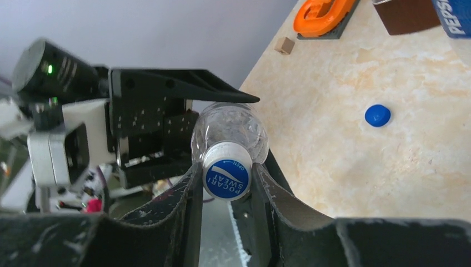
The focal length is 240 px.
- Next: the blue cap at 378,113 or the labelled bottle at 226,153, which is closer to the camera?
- the labelled bottle
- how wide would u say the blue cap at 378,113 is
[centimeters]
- 2.9 cm
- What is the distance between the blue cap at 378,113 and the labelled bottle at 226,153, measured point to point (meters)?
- 0.282 m
